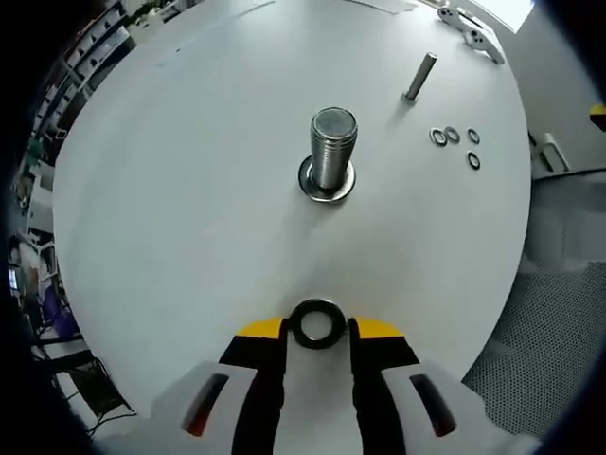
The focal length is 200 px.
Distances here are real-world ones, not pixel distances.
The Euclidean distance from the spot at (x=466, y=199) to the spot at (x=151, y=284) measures 11.1 inches.
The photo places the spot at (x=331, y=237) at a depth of 5.2 inches.
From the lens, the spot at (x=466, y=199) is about 5.3 inches away.
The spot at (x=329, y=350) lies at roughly 4.7 inches from the camera.
